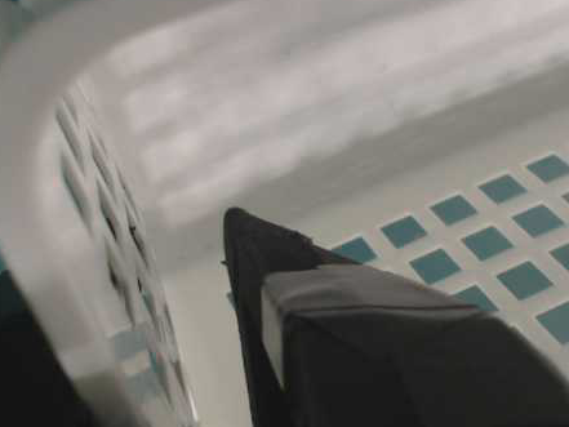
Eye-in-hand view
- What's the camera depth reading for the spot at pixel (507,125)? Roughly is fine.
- 26 centimeters
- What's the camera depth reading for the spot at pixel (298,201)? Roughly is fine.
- 24 centimeters
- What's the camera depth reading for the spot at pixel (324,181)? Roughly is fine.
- 24 centimeters
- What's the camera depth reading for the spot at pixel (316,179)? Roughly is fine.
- 24 centimeters
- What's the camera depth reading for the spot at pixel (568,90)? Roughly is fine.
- 26 centimeters
